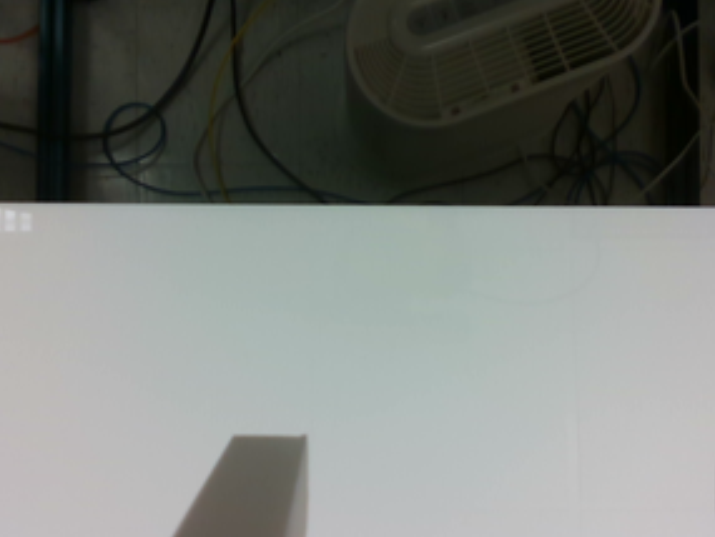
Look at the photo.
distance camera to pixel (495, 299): 45 cm
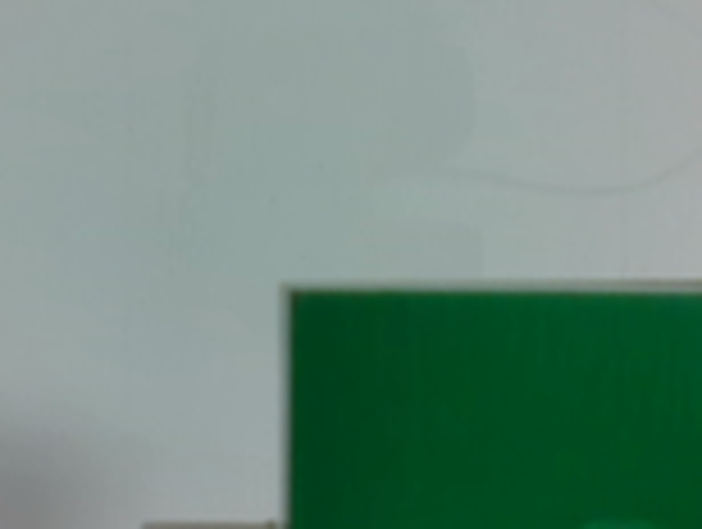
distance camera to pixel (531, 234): 39 cm
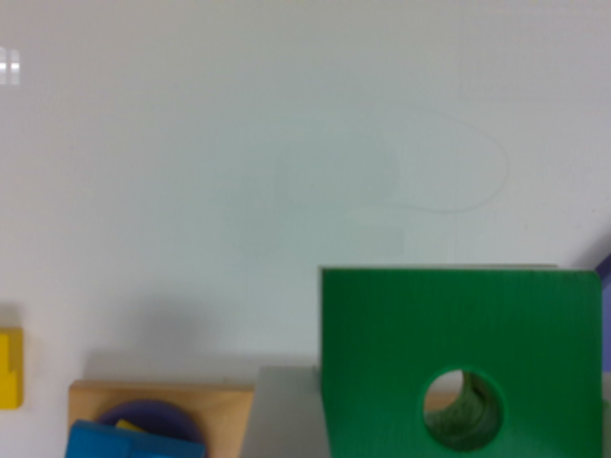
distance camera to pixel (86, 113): 37 cm
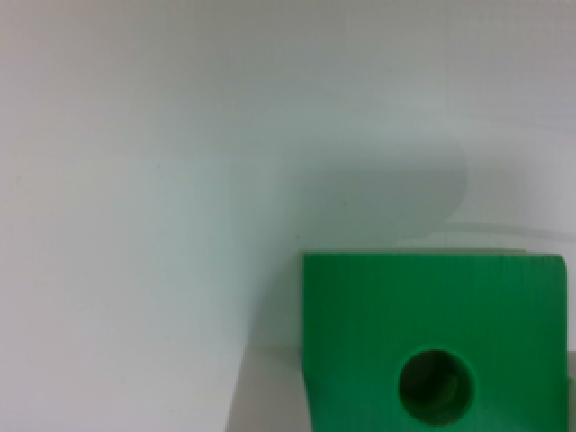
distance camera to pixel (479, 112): 16 cm
